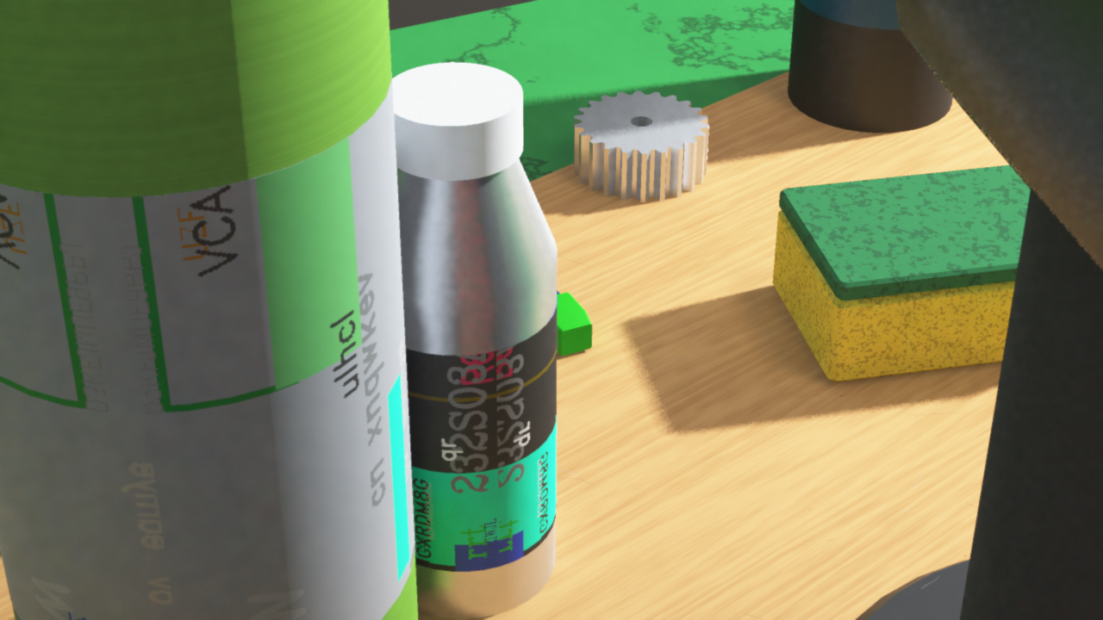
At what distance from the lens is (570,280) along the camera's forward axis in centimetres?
58.1

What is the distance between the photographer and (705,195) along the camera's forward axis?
0.626 metres

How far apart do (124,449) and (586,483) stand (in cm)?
17.9

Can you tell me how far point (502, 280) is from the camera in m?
0.405

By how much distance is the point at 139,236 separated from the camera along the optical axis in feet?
1.041

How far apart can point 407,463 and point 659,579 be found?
98mm

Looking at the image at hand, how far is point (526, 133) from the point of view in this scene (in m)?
0.664

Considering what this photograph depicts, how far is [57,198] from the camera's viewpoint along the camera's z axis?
1.031 ft

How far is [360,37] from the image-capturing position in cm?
32.7

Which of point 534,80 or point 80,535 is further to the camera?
point 534,80

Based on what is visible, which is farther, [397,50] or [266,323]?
[397,50]

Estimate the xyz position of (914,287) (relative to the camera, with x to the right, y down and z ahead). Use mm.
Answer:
(101, -6, 521)

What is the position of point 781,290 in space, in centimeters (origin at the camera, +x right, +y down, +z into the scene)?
(7.0, -0.6, 56.9)

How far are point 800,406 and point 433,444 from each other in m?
0.140

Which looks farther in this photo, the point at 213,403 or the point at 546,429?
the point at 546,429

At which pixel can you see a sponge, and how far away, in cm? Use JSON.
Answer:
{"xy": [902, 269], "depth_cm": 52.2}

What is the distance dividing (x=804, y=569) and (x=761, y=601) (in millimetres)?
17

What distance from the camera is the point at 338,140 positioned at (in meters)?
0.329

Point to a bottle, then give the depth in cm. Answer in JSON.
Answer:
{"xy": [476, 342], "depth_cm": 40.9}
